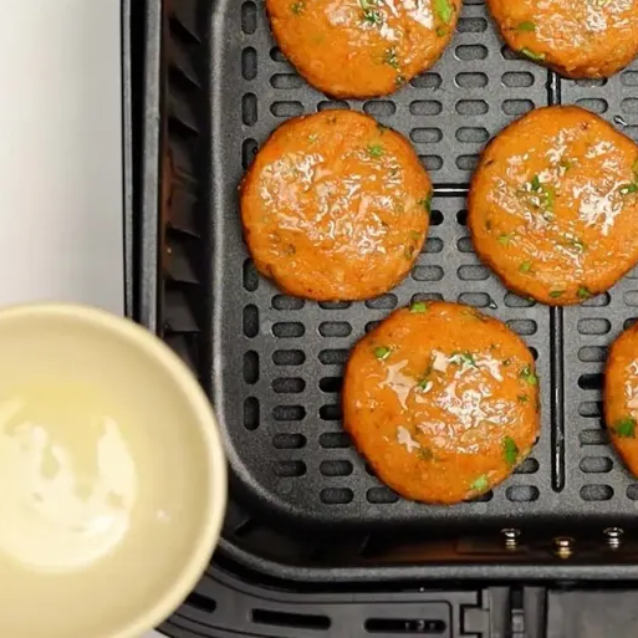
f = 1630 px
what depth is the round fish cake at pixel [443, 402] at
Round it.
around 0.54 m
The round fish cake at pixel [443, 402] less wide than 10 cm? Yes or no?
yes
